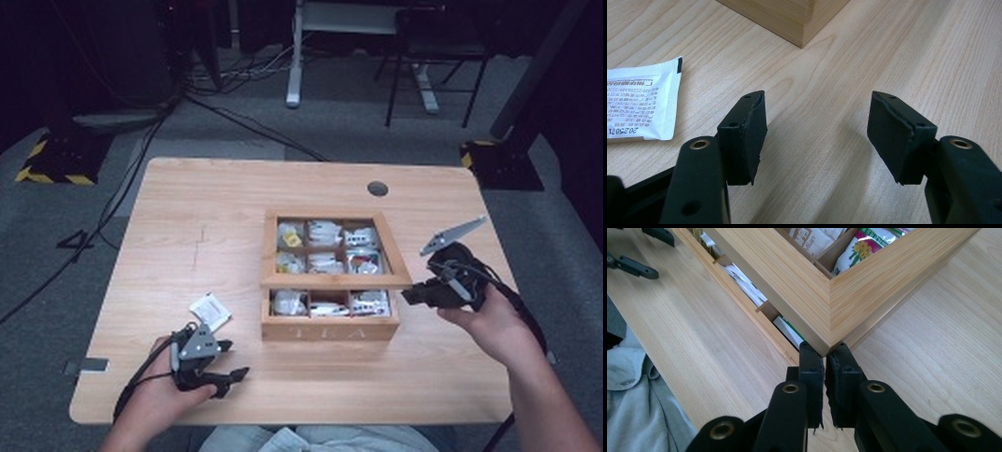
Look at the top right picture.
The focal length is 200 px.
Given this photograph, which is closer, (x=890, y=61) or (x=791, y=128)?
(x=791, y=128)

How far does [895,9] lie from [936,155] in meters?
0.142

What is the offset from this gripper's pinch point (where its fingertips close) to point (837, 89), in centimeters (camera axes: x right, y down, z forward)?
(1.5, -0.9, 1.5)

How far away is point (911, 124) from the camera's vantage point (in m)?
0.068

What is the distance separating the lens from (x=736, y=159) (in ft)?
0.227

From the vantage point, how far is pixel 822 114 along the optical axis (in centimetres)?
11.4

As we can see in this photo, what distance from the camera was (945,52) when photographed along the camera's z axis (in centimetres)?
14.5

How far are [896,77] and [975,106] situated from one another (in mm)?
51

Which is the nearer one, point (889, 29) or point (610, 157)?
point (610, 157)

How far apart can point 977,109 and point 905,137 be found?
3.61 inches

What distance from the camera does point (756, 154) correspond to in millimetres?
81

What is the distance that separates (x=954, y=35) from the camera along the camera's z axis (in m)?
0.155

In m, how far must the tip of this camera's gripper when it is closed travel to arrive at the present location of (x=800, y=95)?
0.014

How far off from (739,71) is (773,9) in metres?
0.043

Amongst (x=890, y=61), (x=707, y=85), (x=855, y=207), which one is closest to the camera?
(x=855, y=207)

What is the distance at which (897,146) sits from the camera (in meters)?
0.073

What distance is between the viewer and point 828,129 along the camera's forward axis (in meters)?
0.110

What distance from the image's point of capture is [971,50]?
5.85 inches

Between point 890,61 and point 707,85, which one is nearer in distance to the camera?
point 707,85

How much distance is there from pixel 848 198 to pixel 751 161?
50mm

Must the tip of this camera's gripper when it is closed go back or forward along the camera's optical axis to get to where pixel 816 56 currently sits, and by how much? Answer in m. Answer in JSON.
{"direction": "forward", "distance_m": 0.026}

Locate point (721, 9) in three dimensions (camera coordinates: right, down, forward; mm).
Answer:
(-61, -75, 147)

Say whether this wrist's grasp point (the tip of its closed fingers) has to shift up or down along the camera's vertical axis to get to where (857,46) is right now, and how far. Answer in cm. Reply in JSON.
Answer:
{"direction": "up", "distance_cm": 4.1}

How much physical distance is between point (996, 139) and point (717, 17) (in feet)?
0.630

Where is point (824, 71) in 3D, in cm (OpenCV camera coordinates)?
(1.3, -2.6, 12.8)

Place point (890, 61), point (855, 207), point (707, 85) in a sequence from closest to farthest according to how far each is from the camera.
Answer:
point (855, 207) → point (707, 85) → point (890, 61)

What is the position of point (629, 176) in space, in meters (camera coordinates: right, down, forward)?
(-0.080, 0.029, 0.092)
